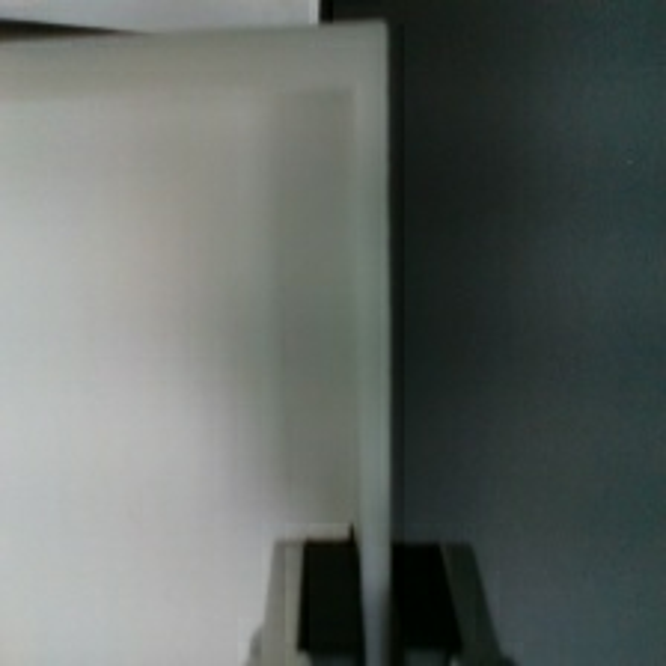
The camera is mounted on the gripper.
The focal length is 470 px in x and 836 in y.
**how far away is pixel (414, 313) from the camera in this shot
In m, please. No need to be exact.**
0.19 m.

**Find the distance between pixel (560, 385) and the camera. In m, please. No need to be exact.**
0.19 m.

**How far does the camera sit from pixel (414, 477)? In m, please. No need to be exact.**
0.20 m.

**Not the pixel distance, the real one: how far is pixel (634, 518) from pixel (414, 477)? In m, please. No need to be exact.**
0.10 m.

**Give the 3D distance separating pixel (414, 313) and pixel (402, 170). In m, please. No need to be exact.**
0.03 m.

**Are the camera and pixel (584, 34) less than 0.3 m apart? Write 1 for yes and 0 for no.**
1

